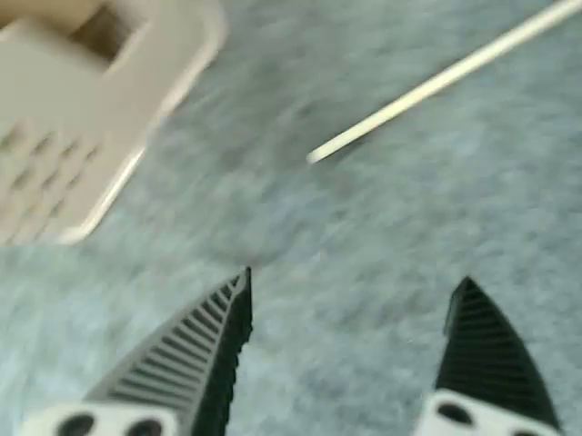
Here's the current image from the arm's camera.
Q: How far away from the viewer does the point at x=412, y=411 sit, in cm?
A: about 20.4 centimeters
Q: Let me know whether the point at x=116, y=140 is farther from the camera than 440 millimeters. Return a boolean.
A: false
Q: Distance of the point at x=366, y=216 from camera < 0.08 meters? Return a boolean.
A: false
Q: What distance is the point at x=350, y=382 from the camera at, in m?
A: about 0.209 meters
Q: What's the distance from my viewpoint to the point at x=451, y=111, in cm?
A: about 19.3 centimeters
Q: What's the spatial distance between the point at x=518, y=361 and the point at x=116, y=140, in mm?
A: about 182 millimeters
